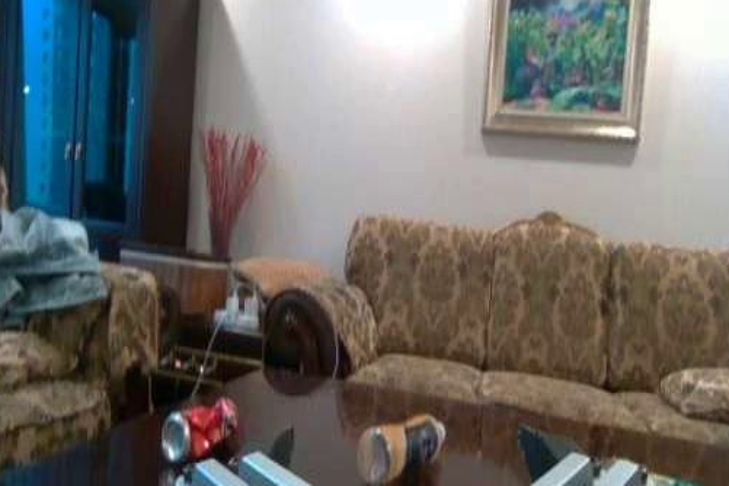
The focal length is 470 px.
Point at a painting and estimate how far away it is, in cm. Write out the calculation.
Position in the image: (568, 57)
Endpoints: (491, 46), (645, 57)
Size in pixels = sqrt((645 - 491)^2 + (57 - 46)^2) = 154 px
Real size ≈ 77.9 cm
Depth = focal length * real size / size in pixels = 470 * 77.9 / 154 = 237.7 cm
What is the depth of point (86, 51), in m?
2.695
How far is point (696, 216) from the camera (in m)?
2.371
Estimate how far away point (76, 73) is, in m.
2.714
